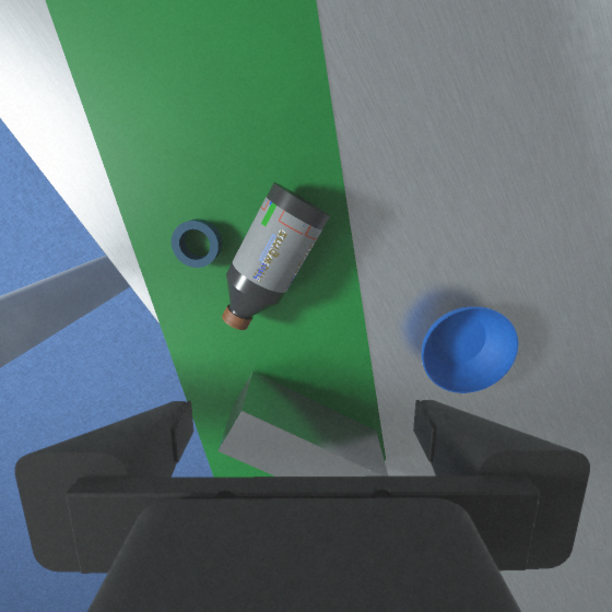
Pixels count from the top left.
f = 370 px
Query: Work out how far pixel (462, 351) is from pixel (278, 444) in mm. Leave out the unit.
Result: 241
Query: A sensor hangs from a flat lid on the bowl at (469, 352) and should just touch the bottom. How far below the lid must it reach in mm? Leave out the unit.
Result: 32
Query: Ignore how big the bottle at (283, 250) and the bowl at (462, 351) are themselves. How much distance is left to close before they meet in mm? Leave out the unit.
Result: 155
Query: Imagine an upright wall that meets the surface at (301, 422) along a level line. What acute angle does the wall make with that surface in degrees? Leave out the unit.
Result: 0
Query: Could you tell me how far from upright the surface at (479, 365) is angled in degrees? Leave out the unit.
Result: 38
